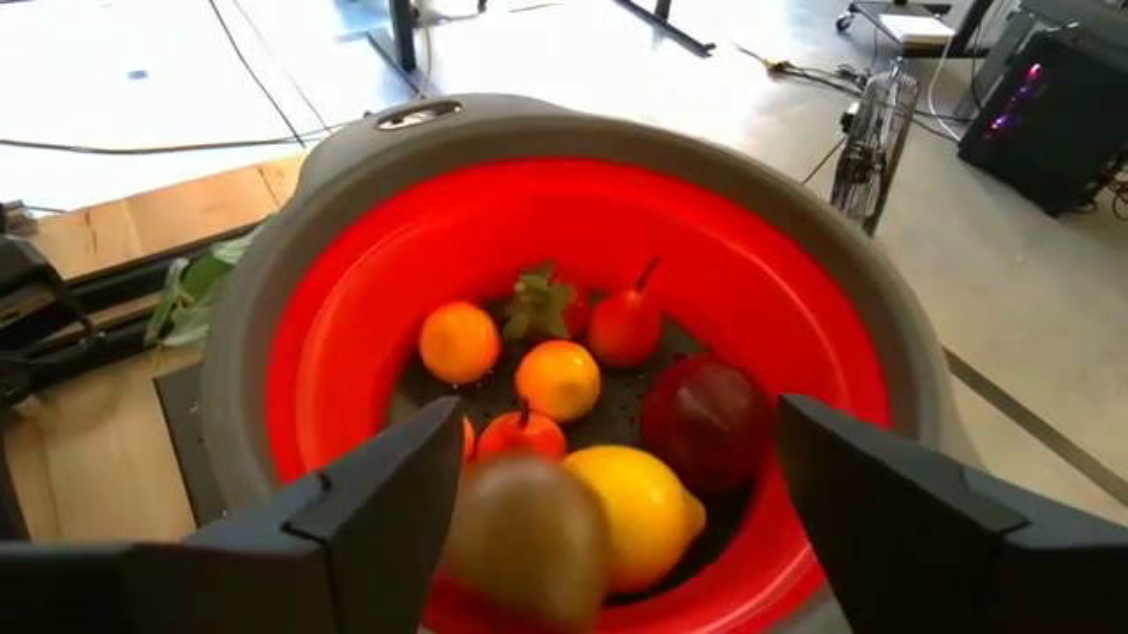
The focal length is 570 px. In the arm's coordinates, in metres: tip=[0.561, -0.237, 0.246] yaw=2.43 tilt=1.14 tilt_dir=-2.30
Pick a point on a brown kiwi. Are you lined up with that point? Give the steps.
Brown kiwi: pixel (524, 530)
Spot straight below the gripper: (608, 539)
Error right in the picture ≈ -0.021 m
Error up in the picture ≈ -0.002 m
Picture right, in the arm's axes = (cos(yaw), sin(yaw)) = (cos(2.43), sin(2.43)) = (-0.757, 0.653)
Picture up, in the arm's axes = (-sin(yaw), cos(yaw)) = (-0.653, -0.757)
Move = error right × picture right + error up × picture up = -0.021 × (-0.757, 0.653) + (-0.002) × (-0.653, -0.757) = (0.017, -0.012) m
Goal = tip + move = (0.561, -0.237) + (0.017, -0.012) = (0.578, -0.249) m
Length of the move = √(0.017² + (-0.012)²) = 0.021 m
Lined up (within 0.02 m)? 0.021 ≥ 0.02, so no
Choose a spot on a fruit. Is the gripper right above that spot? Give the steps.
Fruit: pixel (561, 379)
Spot straight below the gripper: (608, 539)
Error right in the picture ≈ -0.013 m
Error up in the picture ≈ 0.067 m
Picture right, in the arm's axes = (cos(yaw), sin(yaw)) = (cos(2.43), sin(2.43)) = (-0.757, 0.653)
Picture up, in the arm's axes = (-sin(yaw), cos(yaw)) = (-0.653, -0.757)
Move = error right × picture right + error up × picture up = -0.013 × (-0.757, 0.653) + 0.067 × (-0.653, -0.757) = (-0.034, -0.059) m
Goal = tip + move = (0.561, -0.237) + (-0.034, -0.059) = (0.527, -0.296) m
Length of the move = √((-0.034)² + (-0.059)²) = 0.068 m
Lined up (within 0.02 m)? 0.068 ≥ 0.02, so no
